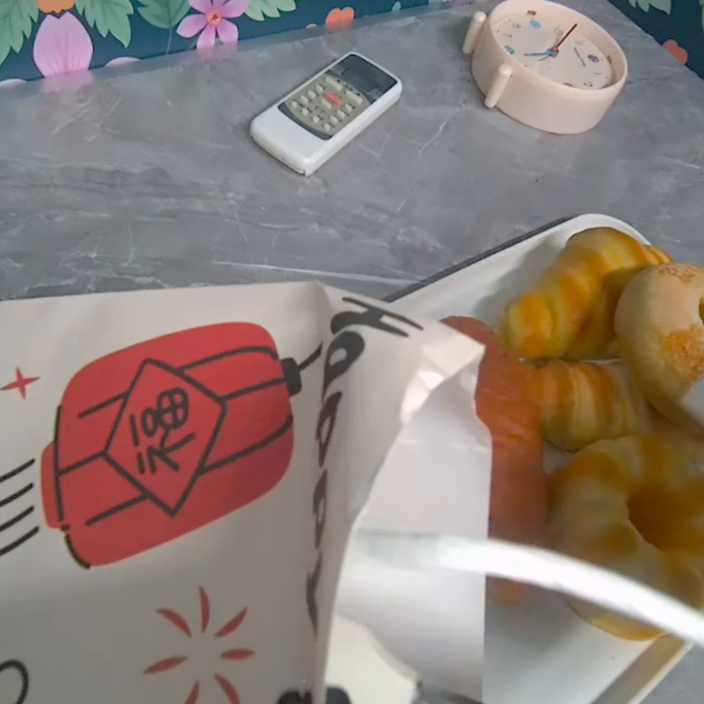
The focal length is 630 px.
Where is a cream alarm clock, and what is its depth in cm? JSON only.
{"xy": [547, 63], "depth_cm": 52.3}
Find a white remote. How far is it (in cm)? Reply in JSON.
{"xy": [332, 106], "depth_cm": 46.1}
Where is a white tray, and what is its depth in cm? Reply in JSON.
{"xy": [566, 676], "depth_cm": 29.6}
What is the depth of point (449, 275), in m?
0.419
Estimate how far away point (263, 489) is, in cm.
16.2
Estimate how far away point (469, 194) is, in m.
0.466
